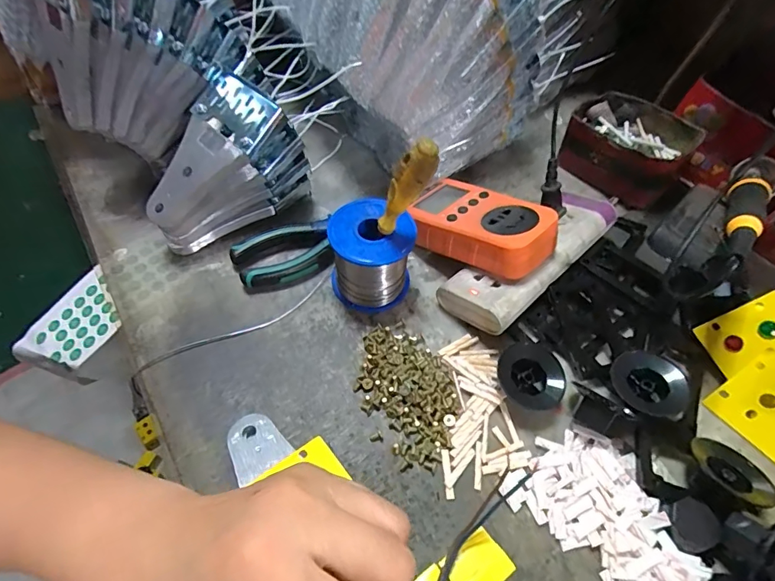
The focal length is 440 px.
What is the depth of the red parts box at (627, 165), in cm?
44.8
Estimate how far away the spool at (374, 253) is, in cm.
34.3
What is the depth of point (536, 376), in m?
0.30
